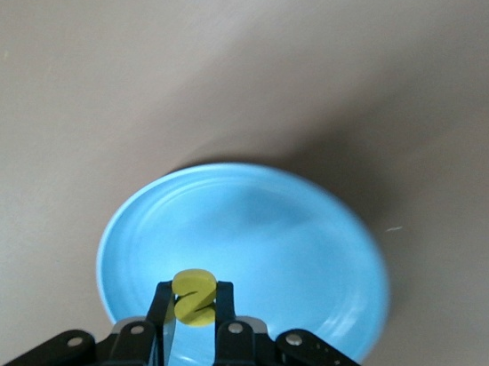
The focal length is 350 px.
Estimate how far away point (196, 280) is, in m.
0.149
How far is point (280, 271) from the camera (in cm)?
23.9
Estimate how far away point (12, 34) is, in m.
0.219
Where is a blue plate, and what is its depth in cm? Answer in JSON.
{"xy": [258, 226], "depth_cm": 23.0}
